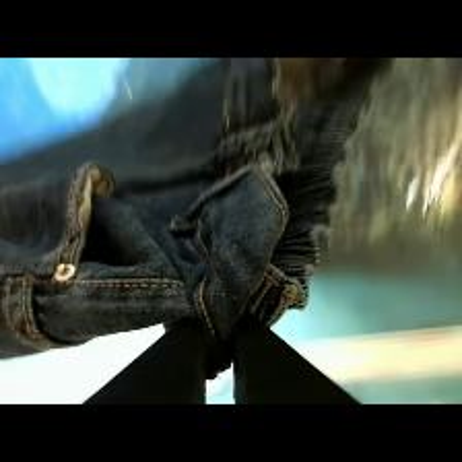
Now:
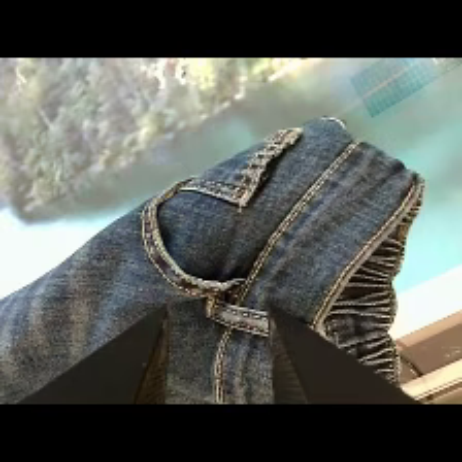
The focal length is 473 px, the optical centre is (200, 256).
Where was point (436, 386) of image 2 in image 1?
out of view
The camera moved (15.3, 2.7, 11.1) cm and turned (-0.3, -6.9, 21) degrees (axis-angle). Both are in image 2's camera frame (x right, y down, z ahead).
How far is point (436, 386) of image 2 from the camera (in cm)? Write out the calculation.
Match in image 1: out of view, so can't triangulate
Estimated depth ~ 28.9 cm
